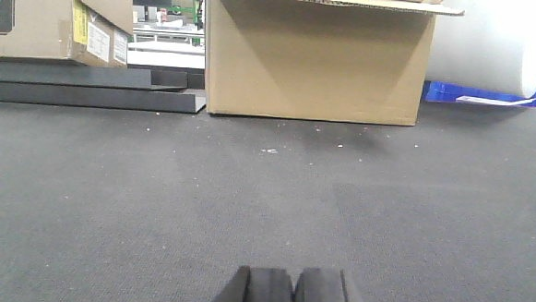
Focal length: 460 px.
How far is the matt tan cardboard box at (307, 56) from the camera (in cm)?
92.0
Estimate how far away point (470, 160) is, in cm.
75.2
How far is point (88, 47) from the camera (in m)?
0.92
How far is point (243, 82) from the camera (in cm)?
90.1
